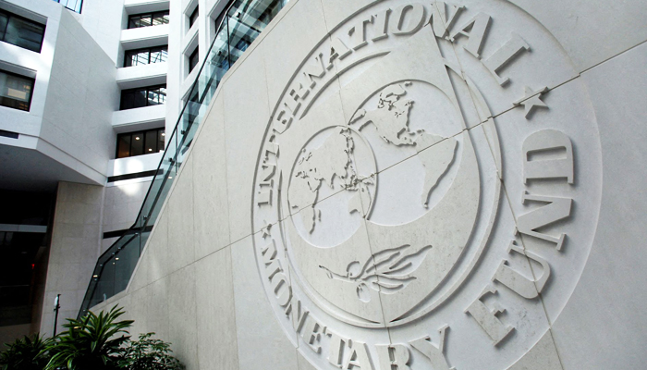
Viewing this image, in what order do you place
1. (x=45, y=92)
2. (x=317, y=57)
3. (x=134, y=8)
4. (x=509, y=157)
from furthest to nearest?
(x=134, y=8) > (x=45, y=92) > (x=317, y=57) > (x=509, y=157)

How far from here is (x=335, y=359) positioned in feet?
9.12

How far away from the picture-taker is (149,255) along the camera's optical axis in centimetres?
638

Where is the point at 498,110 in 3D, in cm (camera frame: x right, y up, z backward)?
(110, 47, -215)

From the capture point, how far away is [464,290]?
84.4 inches

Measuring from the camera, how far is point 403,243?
2.54 metres

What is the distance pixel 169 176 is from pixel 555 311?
6.23 meters

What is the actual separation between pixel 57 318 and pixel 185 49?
35.6 ft

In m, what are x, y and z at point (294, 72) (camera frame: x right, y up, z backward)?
(-0.32, 1.23, -3.75)

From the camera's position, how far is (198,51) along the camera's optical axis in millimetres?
13625

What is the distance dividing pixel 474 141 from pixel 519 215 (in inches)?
22.0

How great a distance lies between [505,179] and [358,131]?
131 centimetres

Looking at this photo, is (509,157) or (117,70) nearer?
(509,157)

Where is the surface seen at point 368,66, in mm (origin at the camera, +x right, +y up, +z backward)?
(395, 1047, -3012)

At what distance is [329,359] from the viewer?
2.82 metres

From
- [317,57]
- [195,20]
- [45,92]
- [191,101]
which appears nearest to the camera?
[317,57]

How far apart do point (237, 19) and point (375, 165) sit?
384cm

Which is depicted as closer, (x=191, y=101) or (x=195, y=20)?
(x=191, y=101)

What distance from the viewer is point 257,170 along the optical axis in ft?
13.4

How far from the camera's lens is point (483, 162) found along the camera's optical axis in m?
2.18

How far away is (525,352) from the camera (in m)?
1.86

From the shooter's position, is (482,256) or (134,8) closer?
(482,256)

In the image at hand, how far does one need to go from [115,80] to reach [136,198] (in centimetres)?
605
